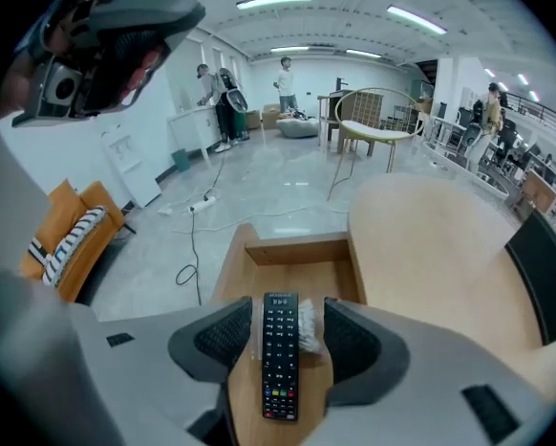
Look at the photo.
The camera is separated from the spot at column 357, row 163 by 140.8 cm.
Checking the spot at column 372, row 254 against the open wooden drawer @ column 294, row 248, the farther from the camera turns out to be the open wooden drawer @ column 294, row 248.
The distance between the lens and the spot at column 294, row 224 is 82.9 cm.
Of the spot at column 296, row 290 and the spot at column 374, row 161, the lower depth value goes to the spot at column 296, row 290.
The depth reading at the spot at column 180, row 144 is 191.6 cm.
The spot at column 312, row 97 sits 435.2 cm from the camera.
